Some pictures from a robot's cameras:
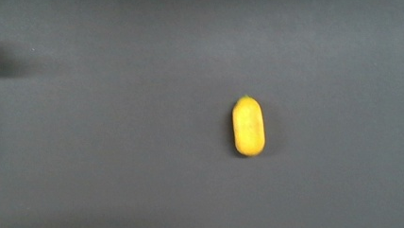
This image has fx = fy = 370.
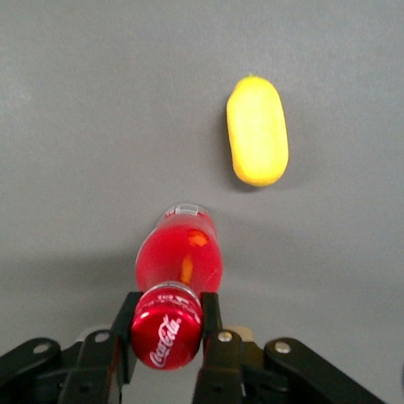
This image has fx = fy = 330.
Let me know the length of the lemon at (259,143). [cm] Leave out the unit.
8.9

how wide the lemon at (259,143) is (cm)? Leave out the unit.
4.6

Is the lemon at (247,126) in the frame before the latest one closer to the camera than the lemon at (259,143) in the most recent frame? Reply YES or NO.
NO.

